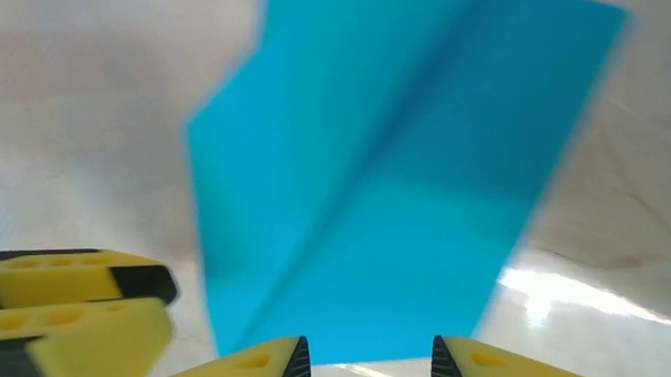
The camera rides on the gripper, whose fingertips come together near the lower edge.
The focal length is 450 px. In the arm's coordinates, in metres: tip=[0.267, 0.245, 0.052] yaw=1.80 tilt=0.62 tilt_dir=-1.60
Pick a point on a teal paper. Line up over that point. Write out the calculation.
Teal paper: at (374, 159)
Where the gripper would land: (456, 275)
Gap right in the picture ≈ -0.027 m
Gap up in the picture ≈ 0.030 m
Picture right, in the arm's axes = (cos(yaw), sin(yaw)) = (cos(1.80), sin(1.80)) = (-0.227, 0.974)
Picture up, in the arm's axes = (-sin(yaw), cos(yaw)) = (-0.974, -0.227)
Move = gap right × picture right + gap up × picture up = -0.027 × (-0.227, 0.974) + 0.030 × (-0.974, -0.227) = (-0.023, -0.033) m
New position = tip + move = (0.267, 0.245) + (-0.023, -0.033) = (0.244, 0.212) m
Length of the move = √((-0.023)² + (-0.033)²) = 0.040 m
Lined up already (within 0.02 m)? 0.040 ≥ 0.02, so no
